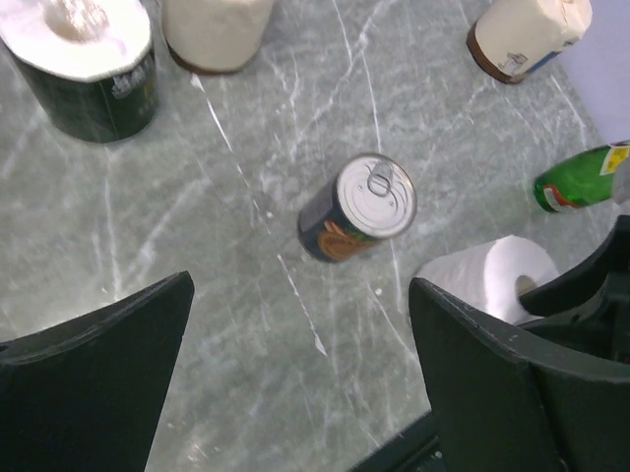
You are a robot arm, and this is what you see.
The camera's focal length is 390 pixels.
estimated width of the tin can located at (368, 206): 6.7 centimeters.
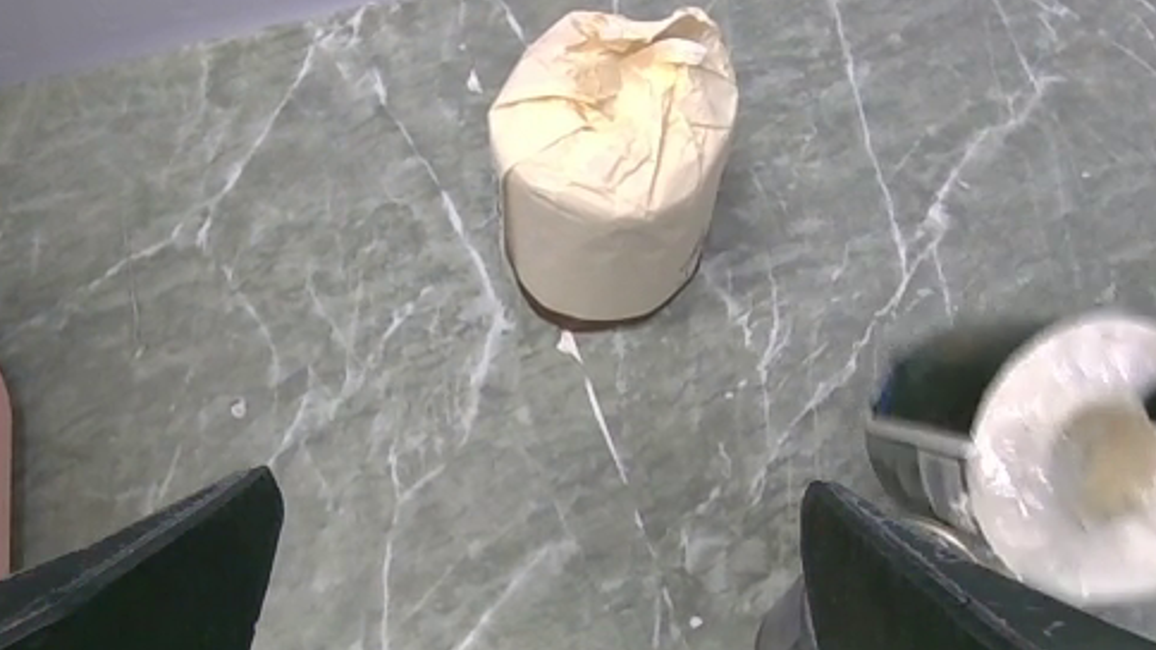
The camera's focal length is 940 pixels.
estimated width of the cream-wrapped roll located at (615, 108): 10.4 centimeters.
